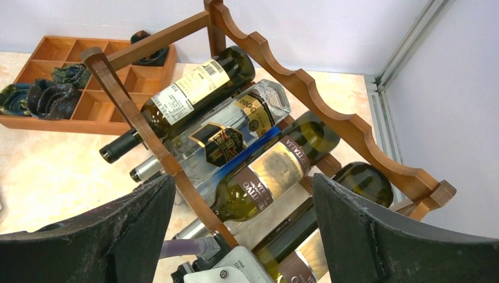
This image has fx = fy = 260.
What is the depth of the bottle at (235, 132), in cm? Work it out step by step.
True span ~ 7.4 cm
Edge pixels: (218, 109), (246, 147)
Apparent span = sqrt((246 - 218)**2 + (147 - 109)**2) = 47 px
Distance = focal length * true span / apparent span = 260 * 7.4 / 47 = 40.9 cm
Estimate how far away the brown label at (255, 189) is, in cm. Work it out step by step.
True span ~ 6.3 cm
Edge pixels: (240, 170), (268, 205)
Apparent span = sqrt((268 - 240)**2 + (205 - 170)**2) = 45 px
Distance = focal length * true span / apparent span = 260 * 6.3 / 45 = 36.4 cm
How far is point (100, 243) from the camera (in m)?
0.073
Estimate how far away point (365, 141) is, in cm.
30.8
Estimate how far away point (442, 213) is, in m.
0.485
